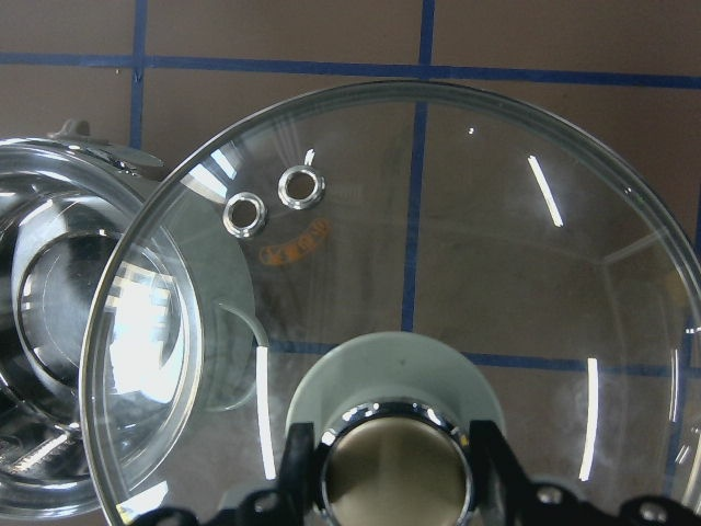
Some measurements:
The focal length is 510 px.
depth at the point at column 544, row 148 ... 22 cm
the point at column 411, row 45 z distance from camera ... 42 cm
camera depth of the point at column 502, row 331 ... 40 cm
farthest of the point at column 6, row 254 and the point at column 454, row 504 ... the point at column 6, row 254
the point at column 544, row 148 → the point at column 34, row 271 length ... 39 cm
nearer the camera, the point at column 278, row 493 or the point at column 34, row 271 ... the point at column 278, row 493
